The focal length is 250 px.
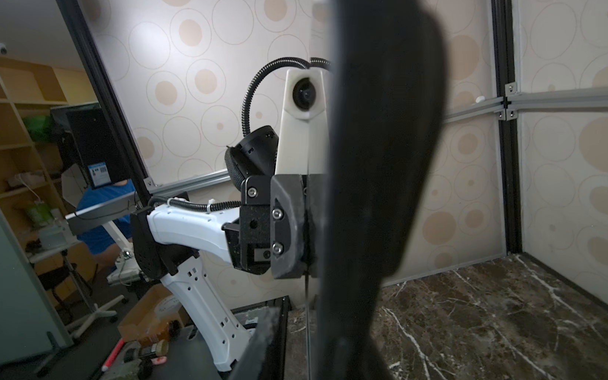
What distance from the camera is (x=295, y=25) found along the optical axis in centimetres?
61.8

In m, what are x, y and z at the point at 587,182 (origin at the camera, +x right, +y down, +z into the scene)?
(0.620, -0.016, 0.524)

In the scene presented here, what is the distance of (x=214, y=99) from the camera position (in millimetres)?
666

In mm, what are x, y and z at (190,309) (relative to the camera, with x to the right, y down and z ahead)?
(-195, 192, 447)

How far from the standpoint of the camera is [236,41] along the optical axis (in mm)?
627

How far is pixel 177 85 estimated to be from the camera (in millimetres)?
655

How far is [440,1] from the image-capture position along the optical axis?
60.6 cm

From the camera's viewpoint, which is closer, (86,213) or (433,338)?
(433,338)

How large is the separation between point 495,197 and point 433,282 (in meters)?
0.32

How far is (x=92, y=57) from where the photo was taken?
0.61m

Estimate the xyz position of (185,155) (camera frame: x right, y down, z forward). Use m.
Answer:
(-0.332, -0.093, 0.707)

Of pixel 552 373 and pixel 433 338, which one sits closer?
pixel 552 373

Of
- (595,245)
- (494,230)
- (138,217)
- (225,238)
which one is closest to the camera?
(225,238)

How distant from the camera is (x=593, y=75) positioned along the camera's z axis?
0.46 meters

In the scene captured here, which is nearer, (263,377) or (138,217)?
(263,377)

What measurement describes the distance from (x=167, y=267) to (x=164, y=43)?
52.9cm

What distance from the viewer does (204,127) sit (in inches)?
27.04

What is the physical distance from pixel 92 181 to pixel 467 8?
1172 mm

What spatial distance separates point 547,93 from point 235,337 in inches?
32.50

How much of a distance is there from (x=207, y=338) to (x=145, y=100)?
570 mm

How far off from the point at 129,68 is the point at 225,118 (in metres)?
0.26

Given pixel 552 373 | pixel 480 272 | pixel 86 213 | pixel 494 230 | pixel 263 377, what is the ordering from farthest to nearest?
pixel 86 213
pixel 494 230
pixel 480 272
pixel 552 373
pixel 263 377

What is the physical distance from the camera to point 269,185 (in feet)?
0.61
